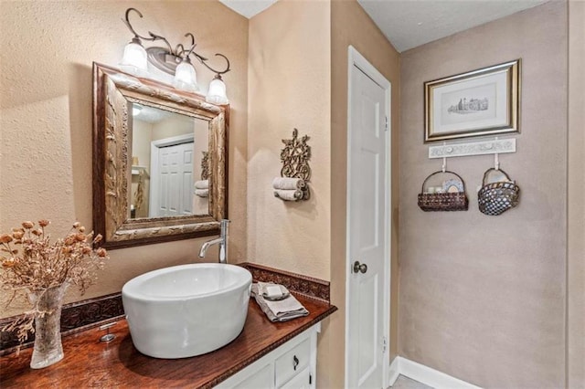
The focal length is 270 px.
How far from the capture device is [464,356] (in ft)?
6.02

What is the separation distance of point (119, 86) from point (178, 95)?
263 mm

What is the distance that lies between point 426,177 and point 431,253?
55 centimetres

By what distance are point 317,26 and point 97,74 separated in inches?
40.0

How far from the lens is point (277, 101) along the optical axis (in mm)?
1545

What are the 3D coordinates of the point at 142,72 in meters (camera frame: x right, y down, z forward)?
(-0.63, -0.51, 1.15)

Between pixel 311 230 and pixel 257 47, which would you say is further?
pixel 257 47

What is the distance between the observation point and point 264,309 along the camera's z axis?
3.98 ft

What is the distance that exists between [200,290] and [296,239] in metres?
0.53

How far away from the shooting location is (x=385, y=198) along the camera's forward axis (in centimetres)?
191

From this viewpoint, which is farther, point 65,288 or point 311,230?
point 311,230

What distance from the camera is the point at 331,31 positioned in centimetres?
132

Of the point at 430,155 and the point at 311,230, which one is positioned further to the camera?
the point at 430,155

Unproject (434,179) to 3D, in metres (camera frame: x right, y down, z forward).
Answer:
(1.01, -0.11, 1.94)

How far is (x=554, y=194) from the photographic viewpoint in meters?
1.54

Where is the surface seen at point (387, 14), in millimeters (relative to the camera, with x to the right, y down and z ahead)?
(574, -1095, 1650)

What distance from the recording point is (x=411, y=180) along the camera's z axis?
6.72ft

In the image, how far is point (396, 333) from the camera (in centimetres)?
210

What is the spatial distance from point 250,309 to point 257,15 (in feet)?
5.52

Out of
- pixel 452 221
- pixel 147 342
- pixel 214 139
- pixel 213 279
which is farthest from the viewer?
pixel 452 221

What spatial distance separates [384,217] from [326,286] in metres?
0.79

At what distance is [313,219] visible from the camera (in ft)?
4.52

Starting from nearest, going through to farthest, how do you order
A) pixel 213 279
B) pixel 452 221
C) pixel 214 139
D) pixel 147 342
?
pixel 147 342
pixel 213 279
pixel 214 139
pixel 452 221
